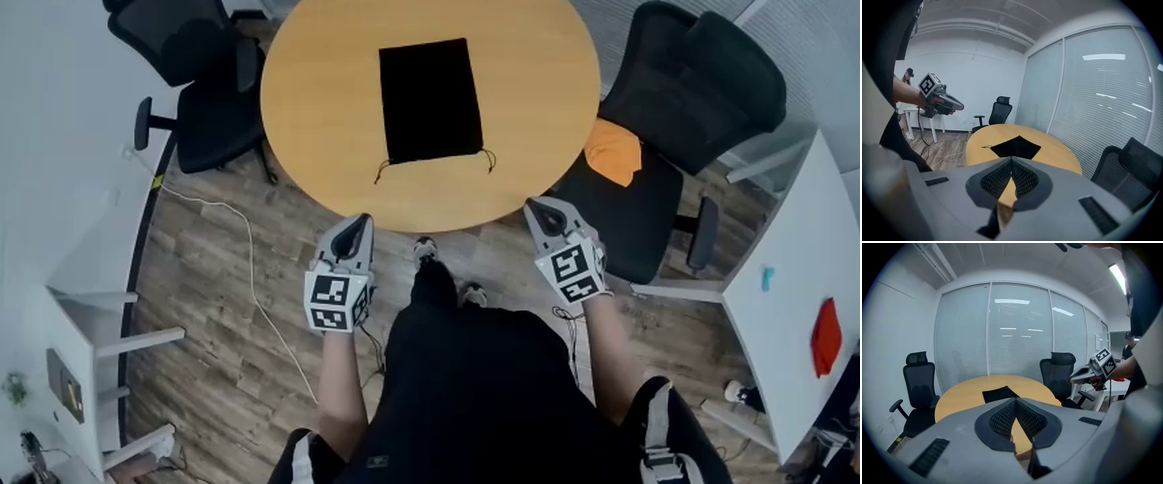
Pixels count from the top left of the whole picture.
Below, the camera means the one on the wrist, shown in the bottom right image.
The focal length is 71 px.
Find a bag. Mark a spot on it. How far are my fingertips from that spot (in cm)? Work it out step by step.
Where the fingertips would meet: pixel (1018, 395), depth ≈ 11.0 cm
Bag: pixel (1001, 394), depth ≈ 54.0 cm
Ahead = object depth − fingertip depth = 54.0 − 11.0 = 43.0 cm
Right of the fingertips ≈ -10.7 cm
Down from the fingertips ≈ 19.9 cm
Straight-line distance = √(ahead² + right² + down²) = √(43.0² + (-10.7)² + 19.9²) = 48.6 cm
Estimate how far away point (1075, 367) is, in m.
1.182
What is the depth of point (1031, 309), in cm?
95.1
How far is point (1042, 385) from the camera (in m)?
0.685
